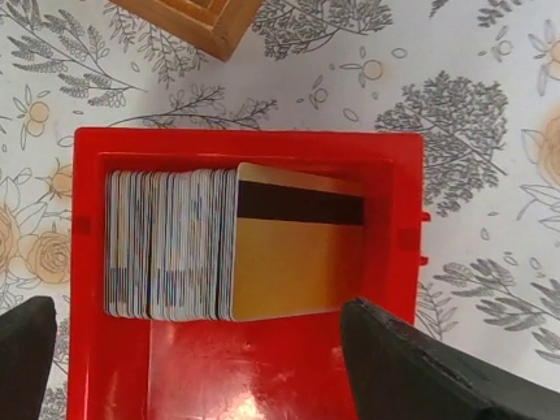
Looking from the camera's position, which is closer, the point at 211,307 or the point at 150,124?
the point at 211,307

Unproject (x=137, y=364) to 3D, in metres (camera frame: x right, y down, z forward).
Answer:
(-0.066, 0.071, 0.250)

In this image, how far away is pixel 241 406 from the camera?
0.880 ft

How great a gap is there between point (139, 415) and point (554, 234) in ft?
0.678

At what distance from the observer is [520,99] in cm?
26.8

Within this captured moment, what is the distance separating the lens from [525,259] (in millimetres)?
267

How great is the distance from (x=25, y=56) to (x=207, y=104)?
0.098 metres

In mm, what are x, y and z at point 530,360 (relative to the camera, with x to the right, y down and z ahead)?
(111, 68, 266)

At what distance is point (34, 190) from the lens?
272mm

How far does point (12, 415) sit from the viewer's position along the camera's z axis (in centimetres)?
10.6

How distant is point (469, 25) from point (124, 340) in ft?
0.677

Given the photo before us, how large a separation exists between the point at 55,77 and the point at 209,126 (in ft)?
0.273

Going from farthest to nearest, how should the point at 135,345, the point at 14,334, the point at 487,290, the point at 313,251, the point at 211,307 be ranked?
the point at 487,290
the point at 135,345
the point at 313,251
the point at 211,307
the point at 14,334

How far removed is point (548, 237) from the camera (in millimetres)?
266

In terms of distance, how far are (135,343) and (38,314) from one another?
126 millimetres

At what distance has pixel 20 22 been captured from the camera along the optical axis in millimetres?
274

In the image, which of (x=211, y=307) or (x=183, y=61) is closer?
(x=211, y=307)

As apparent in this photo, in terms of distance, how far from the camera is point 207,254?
19.4 centimetres

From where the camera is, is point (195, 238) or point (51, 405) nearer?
point (195, 238)

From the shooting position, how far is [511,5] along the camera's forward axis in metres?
0.269

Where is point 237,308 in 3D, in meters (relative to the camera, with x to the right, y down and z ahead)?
(-0.015, 0.034, 0.189)

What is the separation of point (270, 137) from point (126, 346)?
0.111 metres

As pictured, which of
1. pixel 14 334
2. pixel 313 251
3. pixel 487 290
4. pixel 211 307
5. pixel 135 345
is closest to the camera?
pixel 14 334
